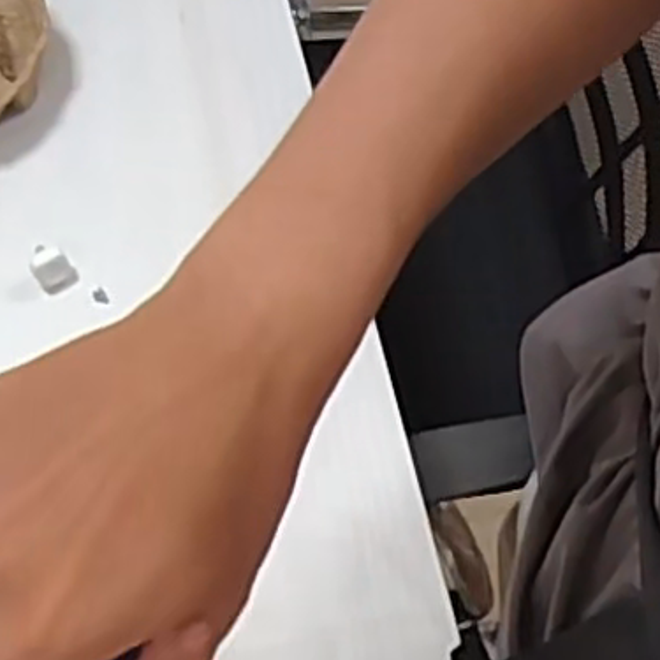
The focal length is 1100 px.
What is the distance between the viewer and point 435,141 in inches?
12.17

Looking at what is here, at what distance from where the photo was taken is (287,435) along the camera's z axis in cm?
30.7

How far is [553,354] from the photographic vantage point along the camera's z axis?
0.524 meters

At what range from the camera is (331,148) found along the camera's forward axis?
1.044ft

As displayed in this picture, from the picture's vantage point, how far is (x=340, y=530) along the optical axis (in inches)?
24.41

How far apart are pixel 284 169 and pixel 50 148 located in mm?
454

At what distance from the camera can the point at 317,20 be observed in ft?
4.927

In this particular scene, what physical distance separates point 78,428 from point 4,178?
45.4 cm

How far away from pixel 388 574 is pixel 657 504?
233mm

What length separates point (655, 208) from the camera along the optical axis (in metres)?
0.791

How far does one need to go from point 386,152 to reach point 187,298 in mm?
70

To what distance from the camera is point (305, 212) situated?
31.1 cm

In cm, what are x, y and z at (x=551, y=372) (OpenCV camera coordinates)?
(10.6, 1.9, 52.8)

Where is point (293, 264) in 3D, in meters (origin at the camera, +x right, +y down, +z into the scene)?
(-0.010, -0.019, 0.304)

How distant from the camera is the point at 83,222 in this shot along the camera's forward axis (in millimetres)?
709

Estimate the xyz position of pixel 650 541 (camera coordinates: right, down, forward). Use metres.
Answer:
(0.119, 0.077, 0.420)
